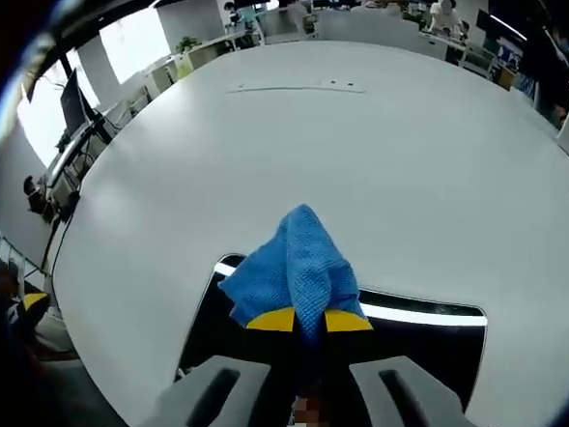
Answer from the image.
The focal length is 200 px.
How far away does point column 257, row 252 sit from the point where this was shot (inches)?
Depth: 5.5in.
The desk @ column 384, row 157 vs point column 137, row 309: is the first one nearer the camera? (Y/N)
N
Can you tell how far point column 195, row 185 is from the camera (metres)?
Its depth is about 0.233m.
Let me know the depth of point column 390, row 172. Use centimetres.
Around 19.3cm.
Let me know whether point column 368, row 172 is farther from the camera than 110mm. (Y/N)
Y
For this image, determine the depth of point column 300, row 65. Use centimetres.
44.4cm, roughly.
